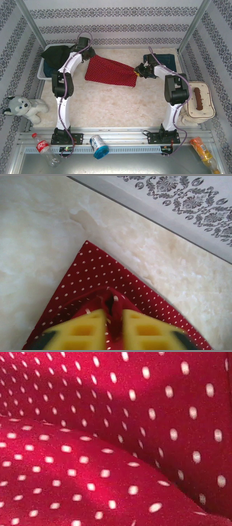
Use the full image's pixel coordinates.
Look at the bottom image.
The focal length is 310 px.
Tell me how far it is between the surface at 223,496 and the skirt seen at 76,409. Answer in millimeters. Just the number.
96
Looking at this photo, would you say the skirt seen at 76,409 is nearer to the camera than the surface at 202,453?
nope
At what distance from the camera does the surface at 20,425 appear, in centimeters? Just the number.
20.1
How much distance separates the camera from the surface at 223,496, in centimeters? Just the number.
12.2
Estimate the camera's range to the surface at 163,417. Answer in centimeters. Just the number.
13.2
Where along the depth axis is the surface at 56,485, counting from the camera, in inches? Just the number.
7.1
